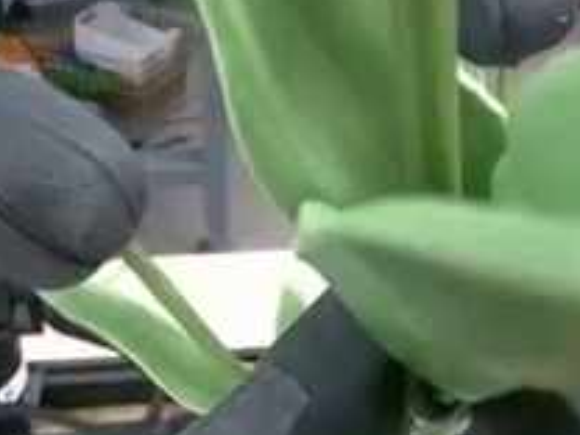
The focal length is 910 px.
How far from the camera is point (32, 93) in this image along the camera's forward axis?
7.03 inches

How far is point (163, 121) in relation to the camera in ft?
6.476

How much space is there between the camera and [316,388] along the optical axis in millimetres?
72

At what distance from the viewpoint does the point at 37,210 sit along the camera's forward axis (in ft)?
0.564

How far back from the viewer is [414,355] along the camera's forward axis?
0.078m

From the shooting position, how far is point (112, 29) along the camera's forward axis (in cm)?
193.4

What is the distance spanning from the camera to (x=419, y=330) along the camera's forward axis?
75 millimetres
